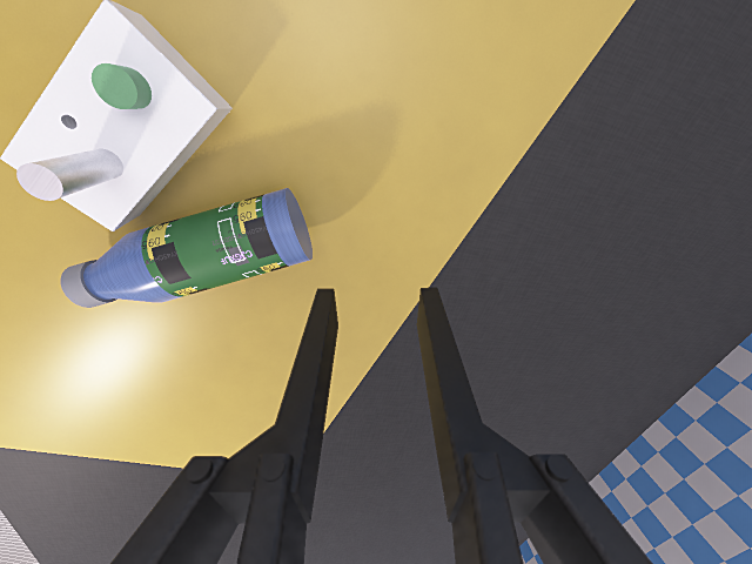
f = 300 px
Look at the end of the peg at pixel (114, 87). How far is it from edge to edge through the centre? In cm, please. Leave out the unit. 1.8
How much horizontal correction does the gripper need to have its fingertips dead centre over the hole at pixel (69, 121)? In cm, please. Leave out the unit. 15.6
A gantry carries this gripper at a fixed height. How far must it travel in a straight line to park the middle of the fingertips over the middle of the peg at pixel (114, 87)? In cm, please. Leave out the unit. 13.3
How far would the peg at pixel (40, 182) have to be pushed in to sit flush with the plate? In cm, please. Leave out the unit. 4.5
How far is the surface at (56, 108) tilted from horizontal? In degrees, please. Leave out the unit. 1
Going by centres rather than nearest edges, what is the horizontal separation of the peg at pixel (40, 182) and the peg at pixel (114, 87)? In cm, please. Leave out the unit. 4.3
